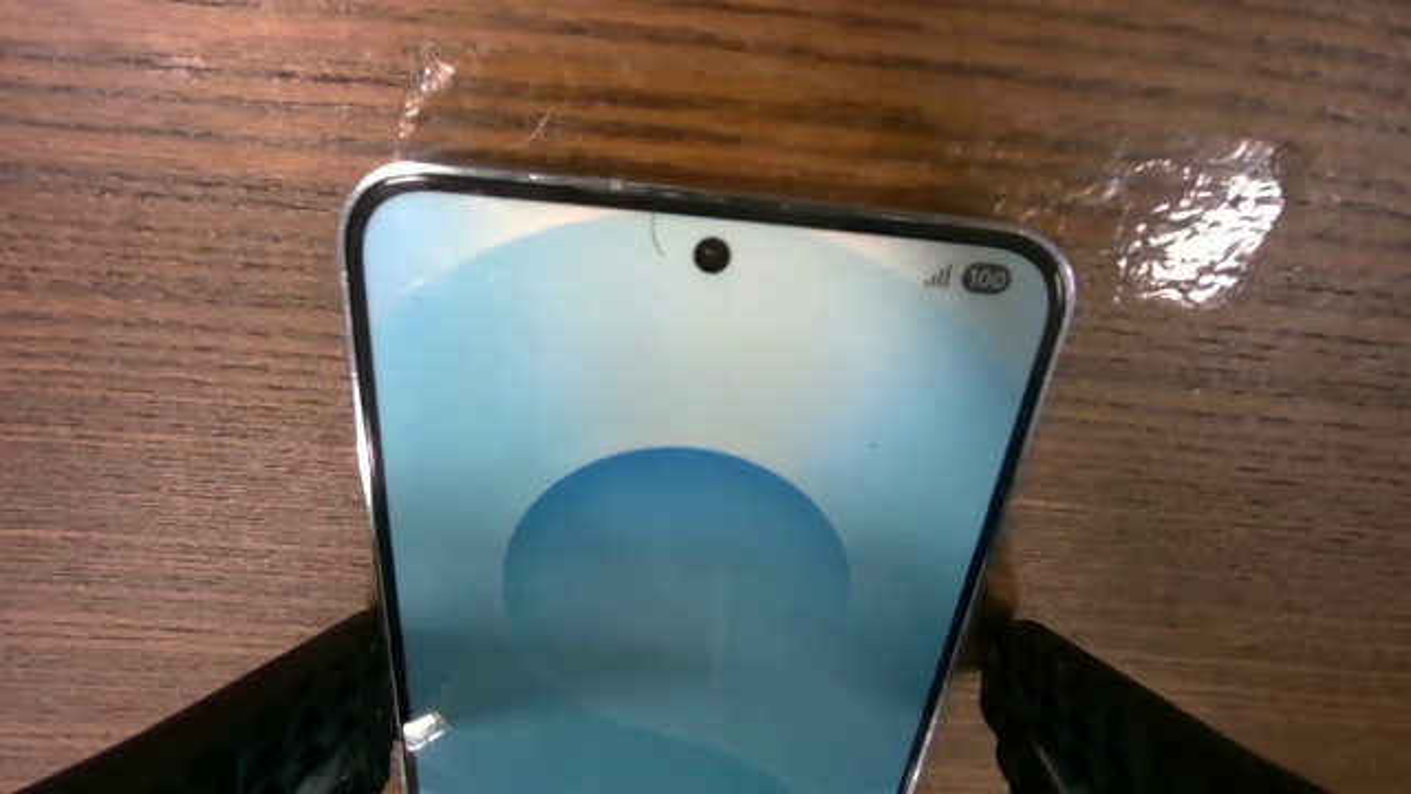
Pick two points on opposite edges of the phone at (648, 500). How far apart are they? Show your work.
True size ≈ 7.2 cm
Opposite edges: (364, 472), (993, 535)
Apparent size = √((993 - 364)² + (535 - 472)²) = 632 px
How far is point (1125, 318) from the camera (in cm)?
8.1
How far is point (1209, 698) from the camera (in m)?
0.105
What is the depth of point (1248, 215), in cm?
7.6
